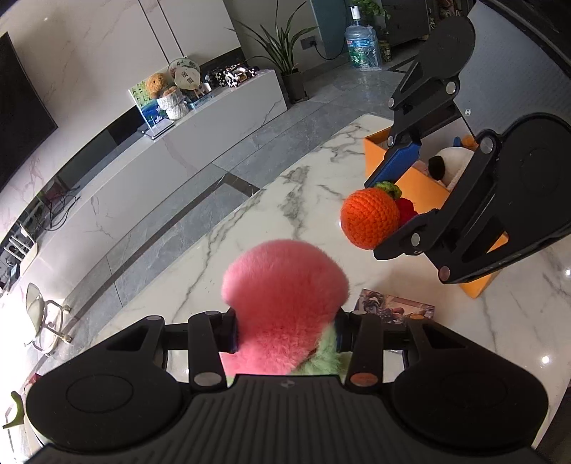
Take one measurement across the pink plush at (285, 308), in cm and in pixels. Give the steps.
Physical span ≈ 4.6 cm
Endpoints: (231, 308), (340, 308)
Span in the image = 340 - 231 = 109 px
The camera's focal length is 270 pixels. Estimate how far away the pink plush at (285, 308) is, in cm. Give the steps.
Depth = focal length × physical span / span in the image = 270 × 4.6 / 109 = 11.4 cm
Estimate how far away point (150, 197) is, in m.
1.279
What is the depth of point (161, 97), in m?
1.156
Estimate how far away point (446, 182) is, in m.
0.312
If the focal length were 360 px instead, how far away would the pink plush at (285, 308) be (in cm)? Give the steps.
Depth = focal length × physical span / span in the image = 360 × 4.6 / 109 = 15.2 cm
